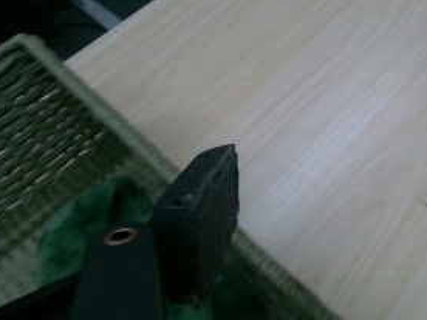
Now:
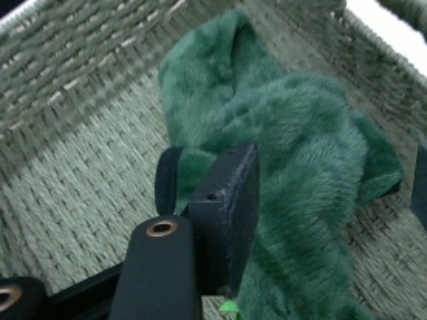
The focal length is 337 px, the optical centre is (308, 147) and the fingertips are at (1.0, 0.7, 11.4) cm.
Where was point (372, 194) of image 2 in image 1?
out of view
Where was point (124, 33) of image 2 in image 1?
[9, 199]
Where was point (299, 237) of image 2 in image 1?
out of view
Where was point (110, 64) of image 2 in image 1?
out of view
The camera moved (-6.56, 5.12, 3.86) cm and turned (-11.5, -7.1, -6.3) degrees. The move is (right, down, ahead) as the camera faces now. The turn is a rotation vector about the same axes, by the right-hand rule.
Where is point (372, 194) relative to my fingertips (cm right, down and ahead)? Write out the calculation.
Match in image 1: out of view, so can't triangulate
Depth ≈ 19.7 cm
Right of the camera = (x − centre x) × depth ÷ focal length = (372 − 308) × 19.7 ÷ 337 = 3.7 cm
Down from the camera = (y − centre y) × depth ÷ focal length = (194 − 147) × 19.7 ÷ 337 = 2.7 cm
From the fingertips = (right, down, depth) − fingertips = (3.7, 2.7, 19.7) − (1.0, 0.7, 11.4) = (2.7, 2.0, 8.3) cm
Between the fingers? no
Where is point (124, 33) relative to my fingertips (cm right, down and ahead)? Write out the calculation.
Match in image 1: (9, 199)
Lens distortion: small
Without the rotation = (9, 199) rotated by (11.5, 7.1, 6.3) degrees = (77, 102)
Parallax in y = 102 − 33 = 69 px
Pixels from centre = 102 − 147 = -45 px
Depth = (focal length × move down − pixels from centre × move ahead) ÷ parallax = (337 × 5.12 − (-45) × 3.86) ÷ 69 = (1725.44 − (-173.7)) ÷ 69 = 1899.14 ÷ 69 = 27.5 cm
Right of the camera = (x − centre x) × depth ÷ focal length = (124 − 308) × 27.5 ÷ 337 = -15.0 cm
Down from the camera = (y − centre y) × depth ÷ focal length = (33 − 147) × 27.5 ÷ 337 = -9.3 cm
From the fingertips = (right, down, depth) − fingertips = (-15.0, -9.3, 27.5) − (1.0, 0.7, 11.4) = (-16.0, -10.0, 16.1) cm
Between the fingers? no
